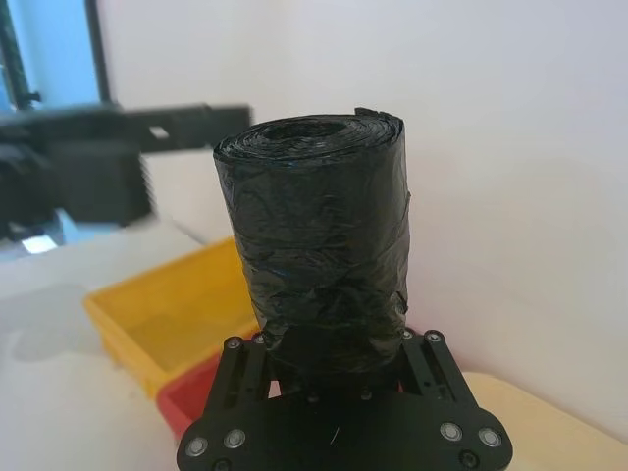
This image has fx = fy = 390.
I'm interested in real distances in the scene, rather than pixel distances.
The distance of the spot at pixel <566, 69> from the spot at pixel <512, 94> is about 3.9 centimeters.
From the lens, the spot at pixel <612, 404> is about 32.3 centimeters away.
Between the spot at pixel <566, 69> and the spot at pixel <212, 91>, the lens is nearest to the spot at pixel <566, 69>.
Of the spot at pixel <488, 435> and the spot at pixel <512, 94>, the camera is closer to the spot at pixel <488, 435>.
The spot at pixel <515, 131> appears at a camera distance of 30.8 centimeters.
Looking through the camera, the spot at pixel <283, 313> is about 10.8 centimeters away.
A straight line from the spot at pixel <488, 435> to the spot at pixel <515, 131> would be 27.3 centimeters long.
